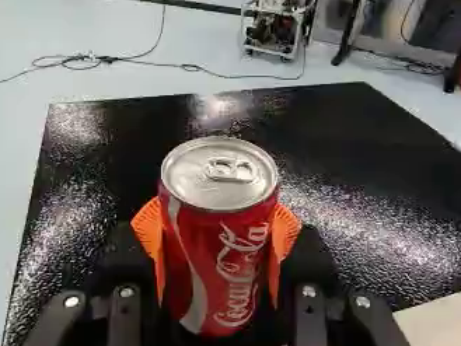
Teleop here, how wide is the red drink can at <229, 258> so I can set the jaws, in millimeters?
roughly 52mm

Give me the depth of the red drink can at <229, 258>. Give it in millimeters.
164mm or so.

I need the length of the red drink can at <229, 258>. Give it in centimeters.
Roughly 11.5cm.

